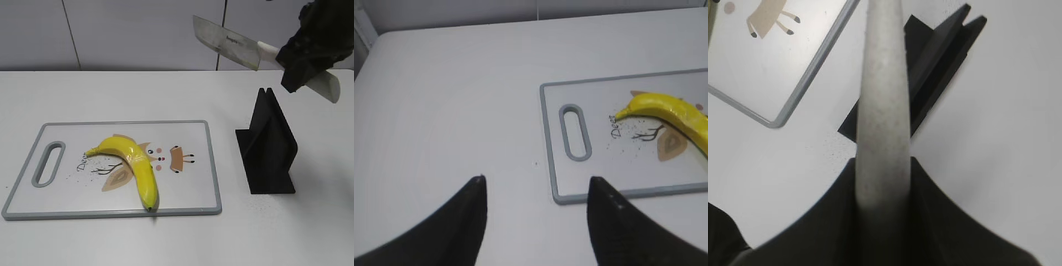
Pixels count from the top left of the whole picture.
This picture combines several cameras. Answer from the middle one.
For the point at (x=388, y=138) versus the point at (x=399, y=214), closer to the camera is the point at (x=399, y=214).
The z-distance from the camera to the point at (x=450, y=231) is 7.6 centimeters.
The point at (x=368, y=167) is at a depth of 42.3 centimeters.
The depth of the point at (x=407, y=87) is 52.7 centimeters.
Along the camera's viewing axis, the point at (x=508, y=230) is 35.3 centimeters out.
